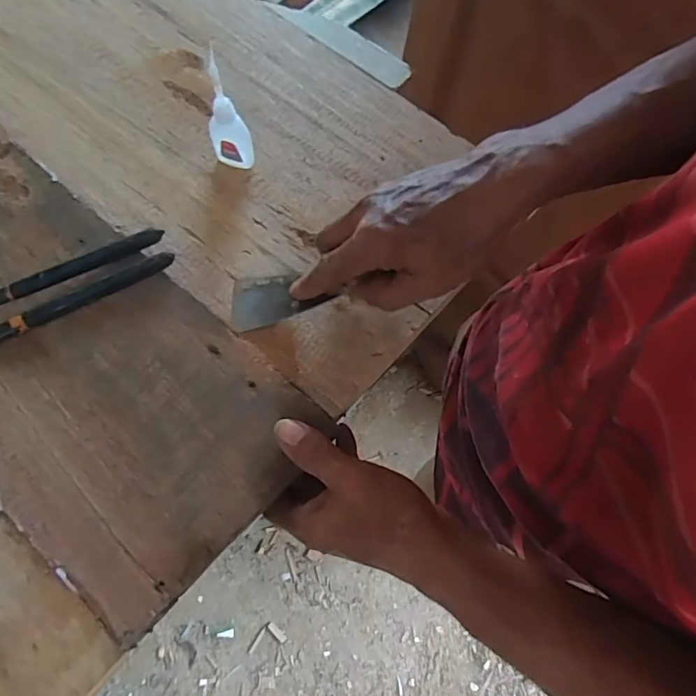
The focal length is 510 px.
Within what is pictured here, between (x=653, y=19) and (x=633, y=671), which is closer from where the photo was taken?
(x=633, y=671)

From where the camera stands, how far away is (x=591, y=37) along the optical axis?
0.77 meters

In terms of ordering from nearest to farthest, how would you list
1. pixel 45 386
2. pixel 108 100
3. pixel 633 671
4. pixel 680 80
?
pixel 633 671, pixel 680 80, pixel 45 386, pixel 108 100

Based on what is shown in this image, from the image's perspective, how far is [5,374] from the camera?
0.37m

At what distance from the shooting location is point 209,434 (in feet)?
1.18

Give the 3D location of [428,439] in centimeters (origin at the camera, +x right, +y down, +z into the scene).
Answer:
(20.1, 22.9, 127.9)

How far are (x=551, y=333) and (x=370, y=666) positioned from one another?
103.7 centimetres

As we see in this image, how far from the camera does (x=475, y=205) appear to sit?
0.30 metres

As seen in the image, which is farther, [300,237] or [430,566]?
[300,237]

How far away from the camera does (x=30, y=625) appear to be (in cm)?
31.7

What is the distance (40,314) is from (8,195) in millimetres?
127

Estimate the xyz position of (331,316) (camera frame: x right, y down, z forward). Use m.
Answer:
(-0.013, -0.024, 0.400)

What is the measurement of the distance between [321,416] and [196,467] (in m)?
0.09

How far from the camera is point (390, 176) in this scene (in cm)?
45.5

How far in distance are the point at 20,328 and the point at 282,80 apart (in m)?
0.32

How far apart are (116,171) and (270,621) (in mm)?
1020

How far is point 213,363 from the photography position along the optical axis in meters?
0.38

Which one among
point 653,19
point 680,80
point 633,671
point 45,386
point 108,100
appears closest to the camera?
point 633,671

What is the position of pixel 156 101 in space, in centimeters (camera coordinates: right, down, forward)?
(-17.7, -22.9, 47.6)

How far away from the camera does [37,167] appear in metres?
0.44

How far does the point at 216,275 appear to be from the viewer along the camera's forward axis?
0.41 metres

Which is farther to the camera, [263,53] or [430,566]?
[263,53]

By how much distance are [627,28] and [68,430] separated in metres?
0.87
